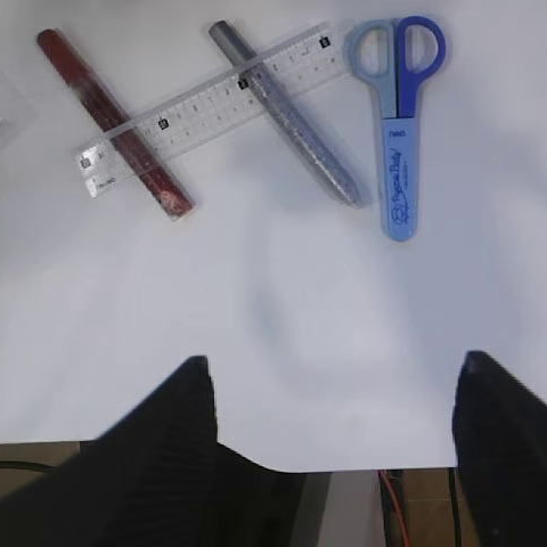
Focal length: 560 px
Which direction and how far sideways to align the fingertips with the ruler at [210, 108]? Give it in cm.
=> 6.3 cm left
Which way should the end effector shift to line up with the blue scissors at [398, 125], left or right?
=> right
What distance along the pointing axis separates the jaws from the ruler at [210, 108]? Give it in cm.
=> 21.8 cm
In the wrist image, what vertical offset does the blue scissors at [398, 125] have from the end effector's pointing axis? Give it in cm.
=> 0.8 cm up
